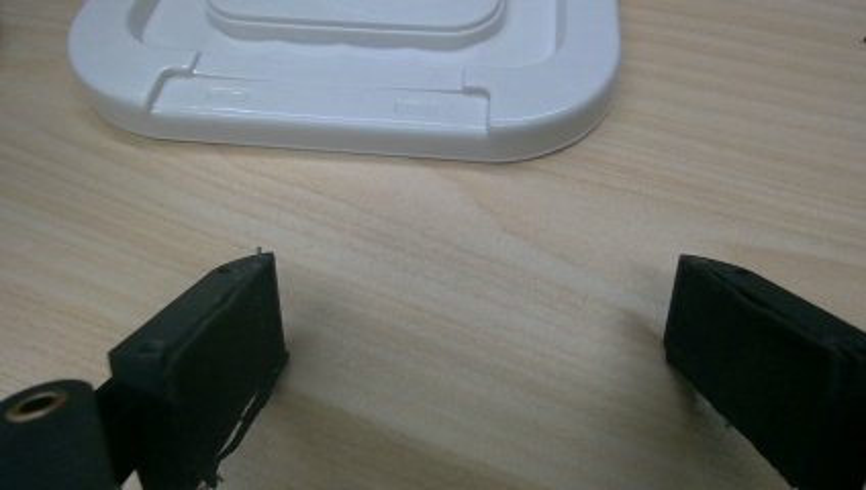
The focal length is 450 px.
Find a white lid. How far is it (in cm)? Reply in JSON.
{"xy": [348, 92], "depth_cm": 12.3}
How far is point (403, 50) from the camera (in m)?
0.137
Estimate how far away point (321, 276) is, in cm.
10.9
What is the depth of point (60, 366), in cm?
9.9
